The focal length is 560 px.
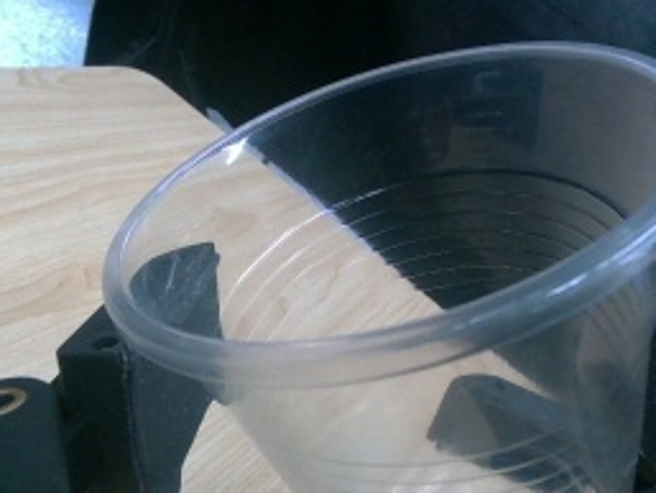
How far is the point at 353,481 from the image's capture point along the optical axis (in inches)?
2.93

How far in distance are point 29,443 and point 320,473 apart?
0.04 meters

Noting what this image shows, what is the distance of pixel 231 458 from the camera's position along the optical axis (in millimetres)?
227

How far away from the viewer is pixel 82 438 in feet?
0.24

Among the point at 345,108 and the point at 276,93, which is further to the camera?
the point at 276,93

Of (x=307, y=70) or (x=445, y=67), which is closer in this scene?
(x=445, y=67)

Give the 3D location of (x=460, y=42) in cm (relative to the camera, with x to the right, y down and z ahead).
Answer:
(26.3, -40.4, 109.8)

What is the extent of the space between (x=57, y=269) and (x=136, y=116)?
175 mm

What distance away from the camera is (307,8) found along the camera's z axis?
1.27 m

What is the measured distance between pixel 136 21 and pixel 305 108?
4.383 feet

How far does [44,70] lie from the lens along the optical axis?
1.314ft

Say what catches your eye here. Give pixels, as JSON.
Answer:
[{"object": "clear plastic cup", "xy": [412, 277]}]

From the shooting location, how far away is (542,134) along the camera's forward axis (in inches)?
4.20

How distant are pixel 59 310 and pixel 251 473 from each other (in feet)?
0.36

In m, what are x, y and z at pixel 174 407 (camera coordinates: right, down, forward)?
(-0.023, 0.025, 0.085)

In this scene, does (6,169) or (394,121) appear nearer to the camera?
(394,121)

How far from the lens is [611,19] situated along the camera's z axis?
0.94 m

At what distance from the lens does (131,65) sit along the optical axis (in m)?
1.35
